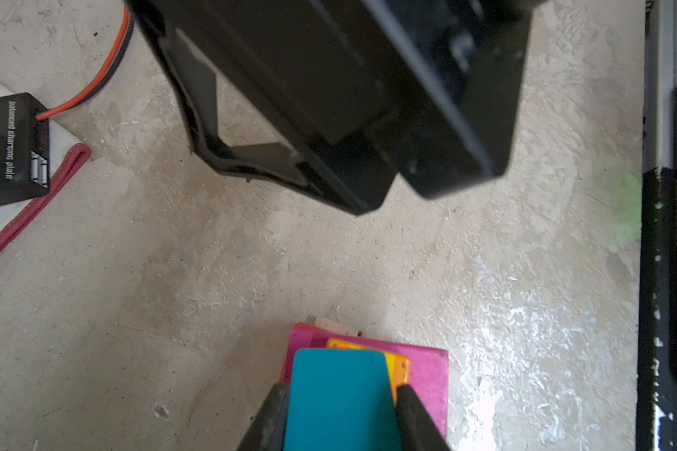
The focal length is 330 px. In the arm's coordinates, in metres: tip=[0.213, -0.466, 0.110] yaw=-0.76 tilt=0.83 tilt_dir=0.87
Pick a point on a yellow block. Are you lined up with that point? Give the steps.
Yellow block: pixel (397, 362)
Spot straight below the gripper: (348, 381)
Error right in the picture ≈ 0.019 m
Error up in the picture ≈ 0.011 m
Picture right, in the arm's axes = (cos(yaw), sin(yaw)) = (cos(-0.76), sin(-0.76)) = (0.725, -0.689)
Picture up, in the arm's axes = (-sin(yaw), cos(yaw)) = (0.689, 0.725)
Move = error right × picture right + error up × picture up = 0.019 × (0.725, -0.689) + 0.011 × (0.689, 0.725) = (0.021, -0.005) m
New position = tip + move = (0.213, -0.466) + (0.021, -0.005) = (0.234, -0.471) m
Length of the move = √(0.021² + (-0.005)²) = 0.022 m
Lined up (within 0.02 m)? 0.022 ≥ 0.02, so no
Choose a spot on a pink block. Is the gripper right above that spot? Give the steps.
Pink block: pixel (428, 380)
Spot straight below the gripper: (348, 381)
Error right in the picture ≈ 0.031 m
Error up in the picture ≈ 0.005 m
Picture right, in the arm's axes = (cos(yaw), sin(yaw)) = (cos(-0.76), sin(-0.76)) = (0.725, -0.689)
Picture up, in the arm's axes = (-sin(yaw), cos(yaw)) = (0.689, 0.725)
Move = error right × picture right + error up × picture up = 0.031 × (0.725, -0.689) + 0.005 × (0.689, 0.725) = (0.026, -0.018) m
New position = tip + move = (0.213, -0.466) + (0.026, -0.018) = (0.239, -0.484) m
Length of the move = √(0.026² + (-0.018)²) = 0.032 m
Lined up (within 0.02 m)? 0.032 ≥ 0.02, so no
